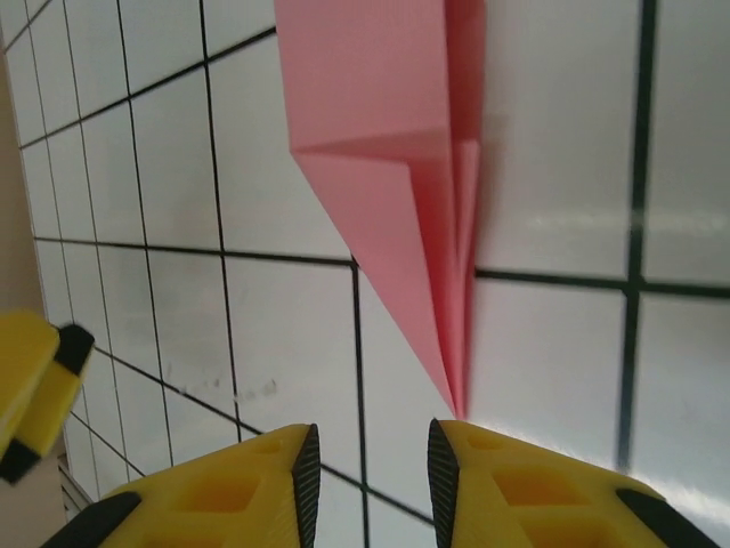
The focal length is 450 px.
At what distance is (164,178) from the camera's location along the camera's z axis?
28.2 cm

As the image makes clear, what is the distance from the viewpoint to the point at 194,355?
0.952ft

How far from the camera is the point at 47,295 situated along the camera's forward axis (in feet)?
1.70

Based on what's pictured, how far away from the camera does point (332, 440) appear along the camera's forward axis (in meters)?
0.21

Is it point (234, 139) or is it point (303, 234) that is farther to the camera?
point (234, 139)

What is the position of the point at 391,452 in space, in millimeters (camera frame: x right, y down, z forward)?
(11, 72, 185)

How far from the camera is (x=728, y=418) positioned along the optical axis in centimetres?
10.8

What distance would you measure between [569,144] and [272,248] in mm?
141

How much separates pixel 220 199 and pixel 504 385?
0.17 metres

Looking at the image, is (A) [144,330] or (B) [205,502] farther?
(A) [144,330]

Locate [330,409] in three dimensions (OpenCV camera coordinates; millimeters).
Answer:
(-16, 60, 208)

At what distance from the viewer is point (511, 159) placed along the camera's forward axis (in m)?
0.13

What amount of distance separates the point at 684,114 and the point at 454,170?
60mm

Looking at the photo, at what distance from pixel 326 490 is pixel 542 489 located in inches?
6.69

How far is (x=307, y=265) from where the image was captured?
0.666ft

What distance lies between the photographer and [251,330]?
24.1 cm

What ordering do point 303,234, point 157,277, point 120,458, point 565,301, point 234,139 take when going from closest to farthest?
point 565,301 → point 303,234 → point 234,139 → point 157,277 → point 120,458

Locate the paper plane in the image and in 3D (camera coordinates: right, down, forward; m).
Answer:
(388, 137), at (0.009, -0.051, 0.161)
